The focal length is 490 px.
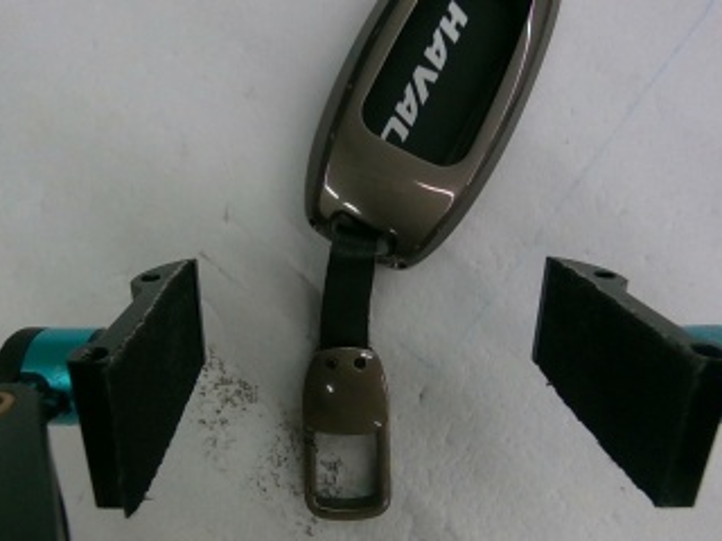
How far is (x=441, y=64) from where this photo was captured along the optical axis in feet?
0.353

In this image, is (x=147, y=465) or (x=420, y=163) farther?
(x=420, y=163)

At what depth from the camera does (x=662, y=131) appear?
5.00 inches

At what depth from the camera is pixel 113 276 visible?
11.7 centimetres

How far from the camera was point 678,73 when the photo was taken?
128 millimetres

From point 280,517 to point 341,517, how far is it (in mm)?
15

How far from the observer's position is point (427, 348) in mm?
122

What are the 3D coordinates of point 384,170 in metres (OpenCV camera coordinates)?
(0.005, -0.021, 0.103)

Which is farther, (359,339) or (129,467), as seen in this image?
(359,339)

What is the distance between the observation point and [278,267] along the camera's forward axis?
12.0 cm

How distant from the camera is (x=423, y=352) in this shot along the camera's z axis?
12.2 centimetres

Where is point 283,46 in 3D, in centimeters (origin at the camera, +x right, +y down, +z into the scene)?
(-2.0, -5.6, 12.0)

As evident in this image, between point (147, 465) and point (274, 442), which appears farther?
point (274, 442)

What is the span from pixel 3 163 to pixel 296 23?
0.268 feet

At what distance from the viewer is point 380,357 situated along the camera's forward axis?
122 millimetres

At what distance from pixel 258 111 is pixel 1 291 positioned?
0.079 meters

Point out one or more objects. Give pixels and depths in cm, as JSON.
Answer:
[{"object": "brushed metal clip", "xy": [348, 445], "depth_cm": 12.1}, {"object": "HAVAL car key", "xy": [420, 125], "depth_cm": 10.7}]

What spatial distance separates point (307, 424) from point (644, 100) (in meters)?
0.114
